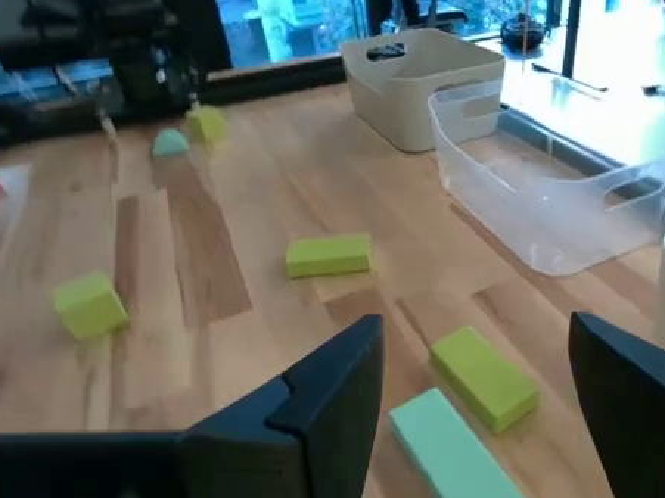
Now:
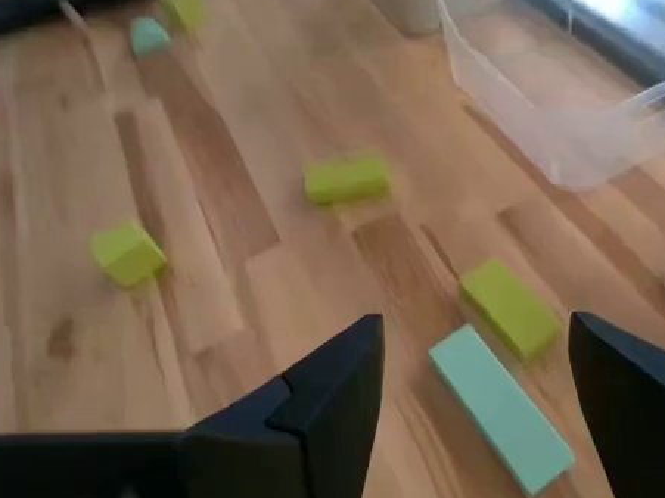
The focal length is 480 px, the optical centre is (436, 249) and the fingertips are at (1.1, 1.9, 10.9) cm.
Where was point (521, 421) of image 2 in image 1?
[487, 488]
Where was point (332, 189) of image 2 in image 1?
[312, 261]
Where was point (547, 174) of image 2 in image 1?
[527, 260]
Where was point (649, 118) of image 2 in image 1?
[621, 205]
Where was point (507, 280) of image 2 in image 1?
[481, 346]
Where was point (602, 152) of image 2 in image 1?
[578, 238]
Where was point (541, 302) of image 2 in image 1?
[516, 366]
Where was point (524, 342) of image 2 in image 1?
[496, 405]
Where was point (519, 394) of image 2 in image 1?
[488, 459]
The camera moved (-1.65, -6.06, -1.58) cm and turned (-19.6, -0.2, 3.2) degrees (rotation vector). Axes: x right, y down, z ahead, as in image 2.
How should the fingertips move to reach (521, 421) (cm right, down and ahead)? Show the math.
In image 1: (487, 488)
Lens distortion: small
Corrected for the turn = (487, 488) rotated by (19.6, 0.2, -3.2) degrees = (491, 304)
Parallax in y = 304 - 421 = -117 px
Pixels from centre = 304 - 249 = 55 px
Depth = (focal length · move down - pixels from centre · move ahead) / parallax = (480 · (-6.06) - 55 · (-1.58)) / (-117) = (-2908.8 - (-86.9)) / (-117) = -2821.9 / (-117) = 24.1 cm
Right of the camera = (x - centre x) · depth / focal length = (521 - 436) · 24.1 / 480 = 4.3 cm
Down from the camera = (y - centre y) · depth / focal length = (421 - 249) · 24.1 / 480 = 8.6 cm
Offset = (right, down, depth) - fingertips = (4.3, 8.6, 24.1) - (1.1, 1.9, 10.9) = (3.2, 6.7, 13.2) cm
Between the fingers? no
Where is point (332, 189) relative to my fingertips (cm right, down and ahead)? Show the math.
In image 1: (312, 261)
Lens distortion: small
Corrected for the turn = (312, 261) rotated by (19.6, 0.2, -3.2) degrees = (304, 99)
Parallax in y = 99 - 189 = -90 px
Pixels from centre = 99 - 249 = -150 px
Depth = (focal length · move down - pixels from centre · move ahead) / parallax = (480 · (-6.06) - (-150) · (-1.58)) / (-90) = (-2908.8 - 237) / (-90) = -3145.8 / (-90) = 35.0 cm
Right of the camera = (x - centre x) · depth / focal length = (332 - 436) · 35.0 / 480 = -7.6 cm
Down from the camera = (y - centre y) · depth / focal length = (189 - 249) · 35.0 / 480 = -4.4 cm
Offset = (right, down, depth) - fingertips = (-7.6, -4.4, 35.0) - (1.1, 1.9, 10.9) = (-8.7, -6.3, 24.1) cm
Between the fingers? no
